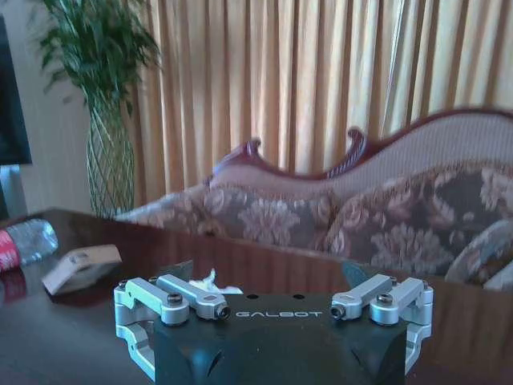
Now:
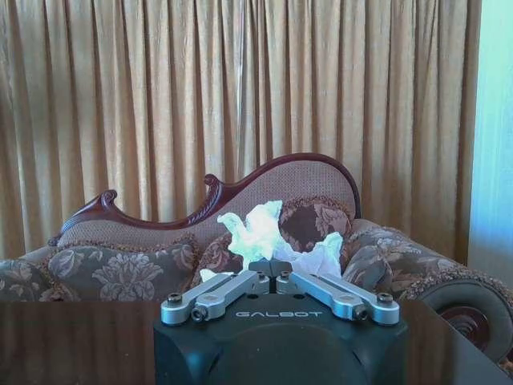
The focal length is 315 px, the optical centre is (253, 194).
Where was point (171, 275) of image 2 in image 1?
[307, 225]
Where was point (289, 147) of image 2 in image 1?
[452, 99]
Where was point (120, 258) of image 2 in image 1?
[262, 203]
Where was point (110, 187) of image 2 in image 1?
[253, 134]
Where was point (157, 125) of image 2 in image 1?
[301, 74]
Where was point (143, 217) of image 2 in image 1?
[281, 166]
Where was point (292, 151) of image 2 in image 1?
[456, 103]
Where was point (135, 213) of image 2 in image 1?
[273, 161]
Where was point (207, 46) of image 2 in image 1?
out of view
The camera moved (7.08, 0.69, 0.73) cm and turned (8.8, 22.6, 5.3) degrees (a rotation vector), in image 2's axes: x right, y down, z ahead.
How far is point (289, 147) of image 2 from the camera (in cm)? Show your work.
Same point in image 1: (452, 99)
Lens distortion: small
Corrected for the turn = (452, 99) rotated by (-8.8, -22.6, -5.3) degrees = (298, 150)
Disparity in x = 298 - 289 = 9 px, too small to triangulate
Estimated depth ≈ 228.7 cm
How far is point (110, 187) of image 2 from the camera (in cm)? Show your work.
Same point in image 1: (253, 134)
Lens distortion: small
Corrected for the turn = (253, 134) rotated by (-8.8, -22.6, -5.3) degrees = (119, 187)
Disparity in x = 119 - 110 = 9 px, too small to triangulate
Estimated depth ≈ 226.1 cm
